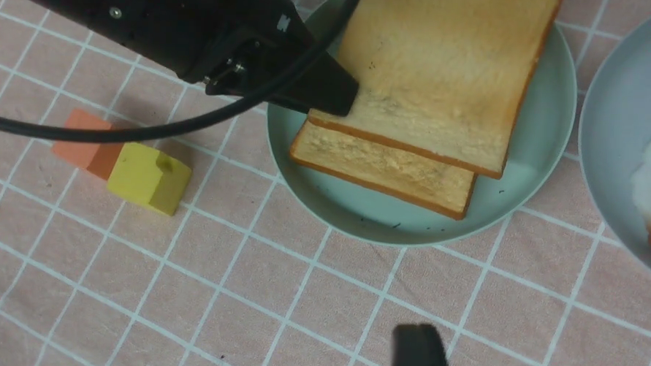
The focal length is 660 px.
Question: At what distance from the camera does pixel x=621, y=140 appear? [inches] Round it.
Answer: 15 in.

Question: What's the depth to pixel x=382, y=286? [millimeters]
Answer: 395 mm.

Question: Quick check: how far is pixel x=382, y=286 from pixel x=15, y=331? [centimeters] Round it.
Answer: 25 cm.

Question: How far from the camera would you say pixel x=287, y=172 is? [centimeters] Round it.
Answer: 42 cm.

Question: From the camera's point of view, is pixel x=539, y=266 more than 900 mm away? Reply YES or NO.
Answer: NO.

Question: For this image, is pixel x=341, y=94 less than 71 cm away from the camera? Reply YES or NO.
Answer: YES.

